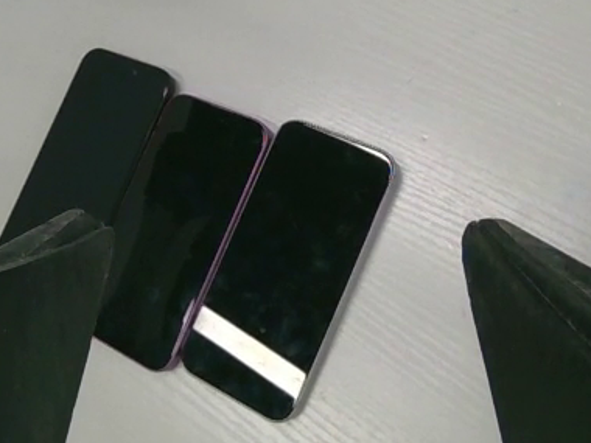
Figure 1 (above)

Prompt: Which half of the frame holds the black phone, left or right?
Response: left

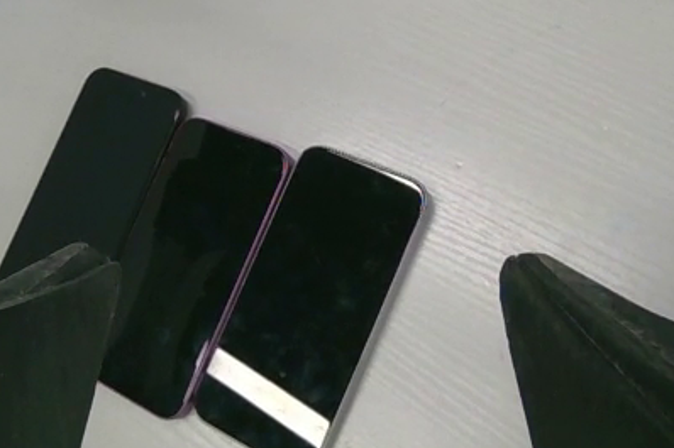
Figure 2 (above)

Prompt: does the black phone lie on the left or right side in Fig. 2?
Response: left

